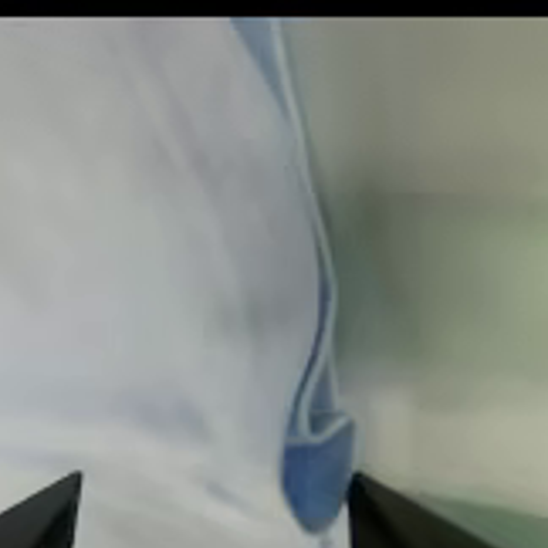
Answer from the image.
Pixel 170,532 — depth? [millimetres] 268 millimetres.
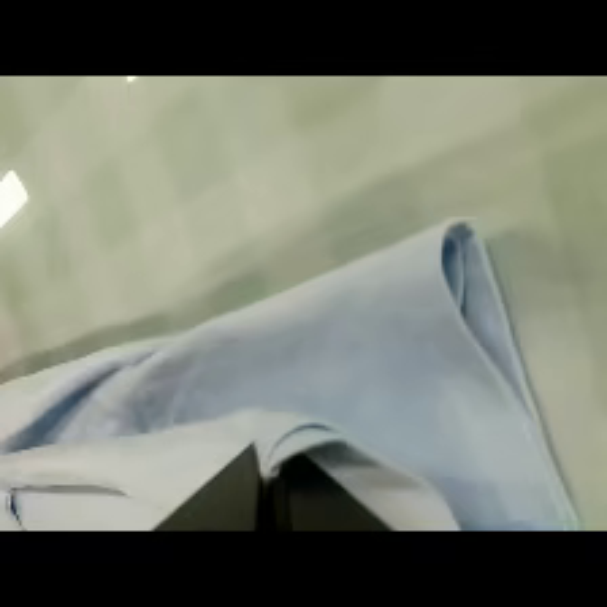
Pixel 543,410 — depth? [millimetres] 180 millimetres.
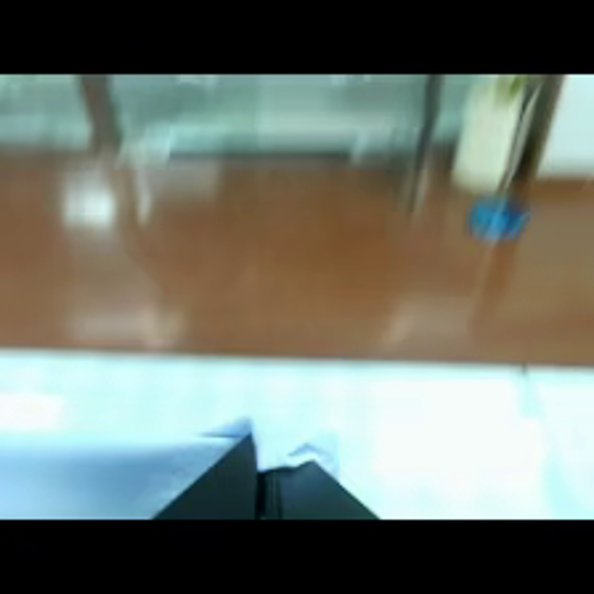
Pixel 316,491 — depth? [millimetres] 146 millimetres.
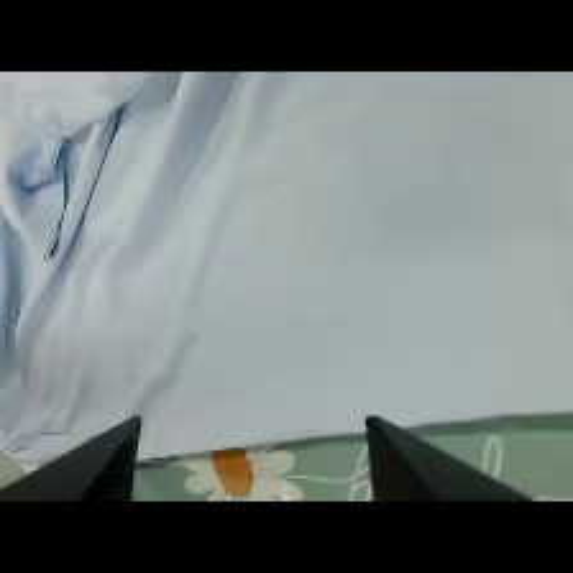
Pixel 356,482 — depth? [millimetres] 321 millimetres.
